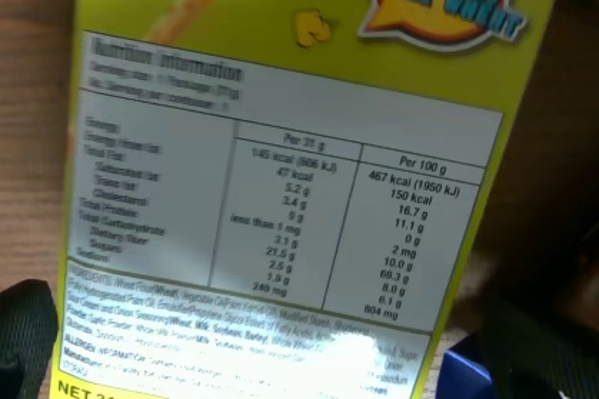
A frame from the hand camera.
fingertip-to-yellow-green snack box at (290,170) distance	1.2 in
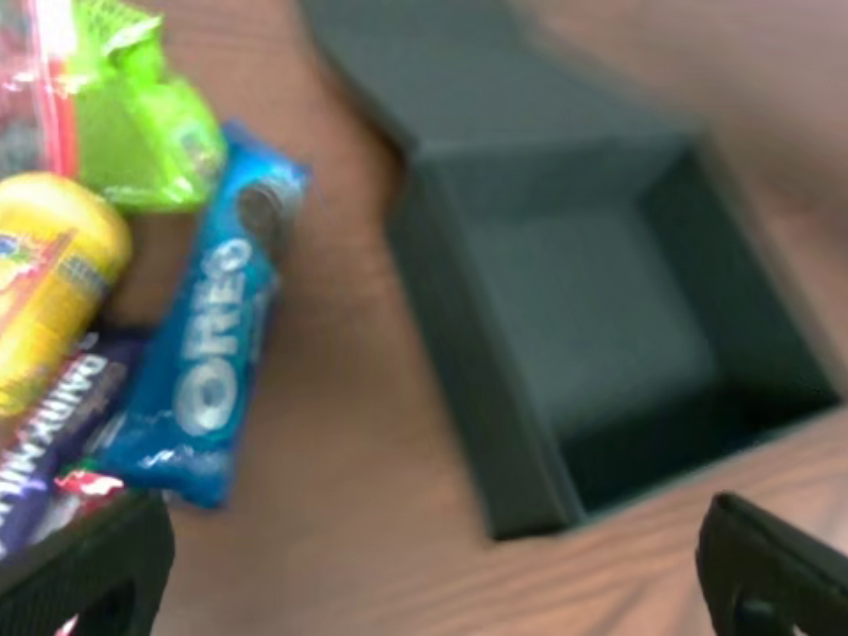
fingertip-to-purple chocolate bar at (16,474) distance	7.9 in
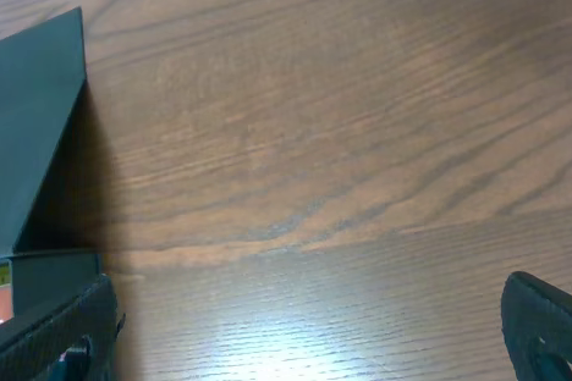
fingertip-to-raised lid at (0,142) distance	15.8 in
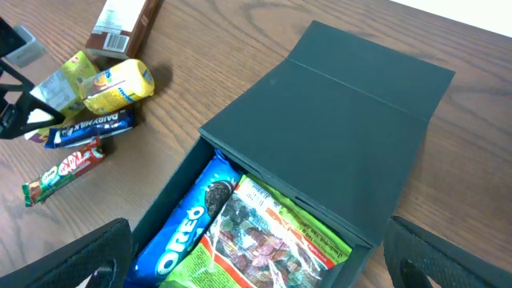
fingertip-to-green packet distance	7.9 in
